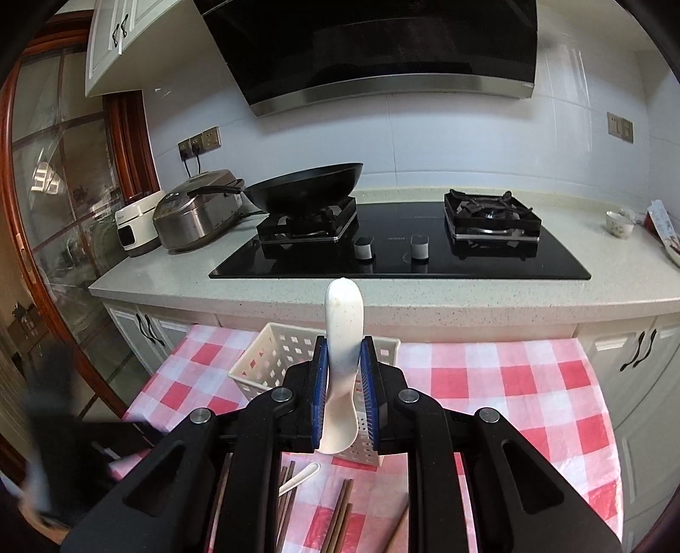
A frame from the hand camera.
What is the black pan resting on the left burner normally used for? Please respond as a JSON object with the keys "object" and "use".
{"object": "wok", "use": "frying and stir-frying food"}
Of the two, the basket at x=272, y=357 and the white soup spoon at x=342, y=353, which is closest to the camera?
The white soup spoon
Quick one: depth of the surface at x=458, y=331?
38.2 cm
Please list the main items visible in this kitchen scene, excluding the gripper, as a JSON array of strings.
["range hood", "gas stove", "wok", "rice cooker", "white basket", "white spoon", "chopsticks", "checkered tablecloth", "cabinets", "wall sockets"]
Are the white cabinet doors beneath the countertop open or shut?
Shut
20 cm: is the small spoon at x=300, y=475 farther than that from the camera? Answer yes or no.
Yes
